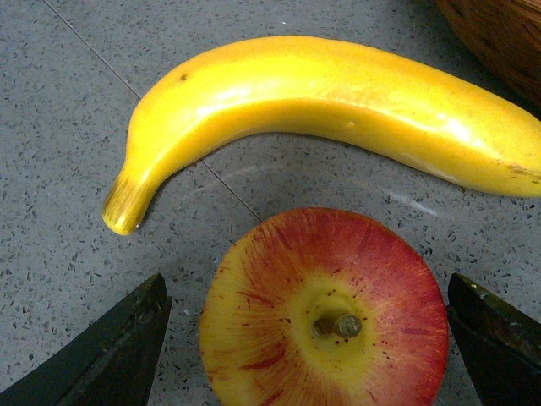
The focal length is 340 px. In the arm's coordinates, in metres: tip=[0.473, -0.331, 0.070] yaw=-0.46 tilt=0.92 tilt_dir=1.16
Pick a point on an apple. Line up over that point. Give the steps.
Apple: at (326, 313)
Where the gripper would land: (300, 279)
Error right in the image: about 0.006 m
Error up in the image: about -0.010 m
Image right, in the arm's axes = (cos(yaw), sin(yaw)) = (cos(-0.46), sin(-0.46)) = (0.896, -0.444)
Image up, in the arm's axes = (-sin(yaw), cos(yaw)) = (0.444, 0.896)
Move = error right * image right + error up * image up = 0.006 * (0.896, -0.444) + (-0.010) * (0.444, 0.896) = (0.001, -0.012) m
Goal = tip + move = (0.473, -0.331) + (0.001, -0.012) = (0.474, -0.343) m
Length of the move = sqrt(0.001^2 + (-0.012)^2) = 0.012 m
Lined up before moving (within 0.02 m)? 0.012 < 0.02, so yes
